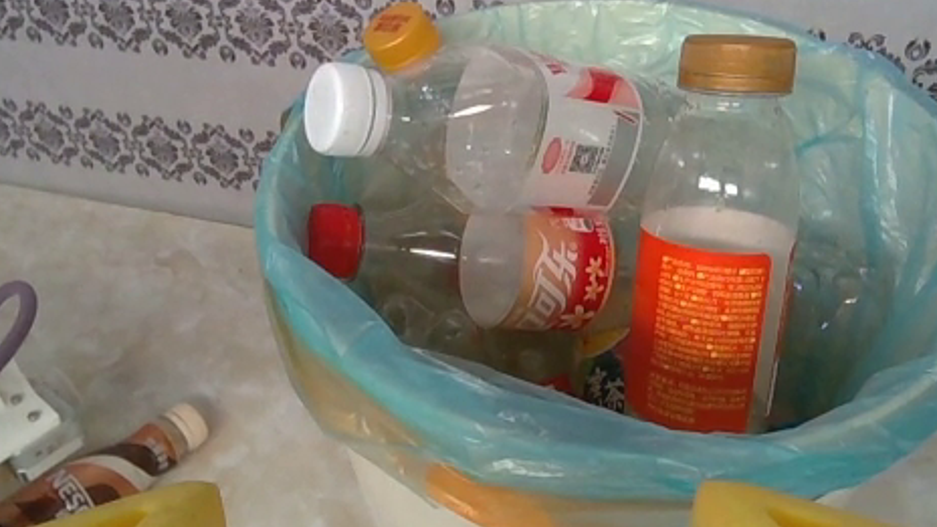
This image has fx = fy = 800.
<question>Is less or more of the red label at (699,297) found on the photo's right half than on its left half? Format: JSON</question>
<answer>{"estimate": "more"}</answer>
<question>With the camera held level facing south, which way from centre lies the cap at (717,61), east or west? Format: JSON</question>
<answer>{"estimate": "west"}</answer>
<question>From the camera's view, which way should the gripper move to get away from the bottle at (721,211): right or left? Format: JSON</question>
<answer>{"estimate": "left"}</answer>
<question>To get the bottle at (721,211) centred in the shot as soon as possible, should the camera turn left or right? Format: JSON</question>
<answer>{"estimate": "right"}</answer>
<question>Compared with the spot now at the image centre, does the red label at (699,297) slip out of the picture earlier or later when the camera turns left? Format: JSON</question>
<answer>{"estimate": "earlier"}</answer>
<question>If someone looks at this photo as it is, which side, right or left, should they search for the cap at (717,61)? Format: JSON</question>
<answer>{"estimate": "right"}</answer>
